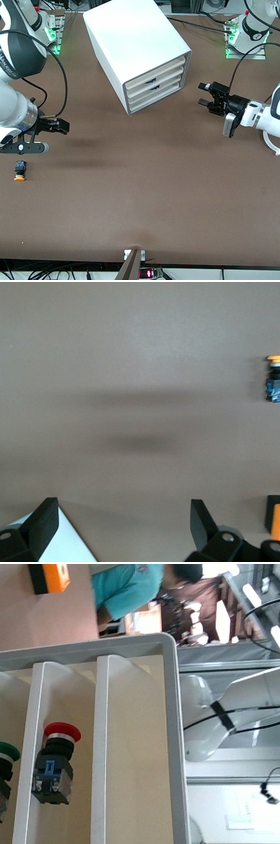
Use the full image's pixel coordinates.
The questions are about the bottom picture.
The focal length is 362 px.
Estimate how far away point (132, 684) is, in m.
0.37
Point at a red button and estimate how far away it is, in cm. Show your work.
Position in the image: (53, 761)
Edges: (48, 803), (62, 723)
Size in pixels = √((62 − 48)² + (803 − 723)²) = 81 px
Actual size ≈ 8.0 cm
Distance from the camera = focal length × actual size ÷ size in pixels = 362 × 8.0 ÷ 81 = 35.8 cm
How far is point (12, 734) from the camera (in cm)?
41.2
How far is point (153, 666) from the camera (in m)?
0.37
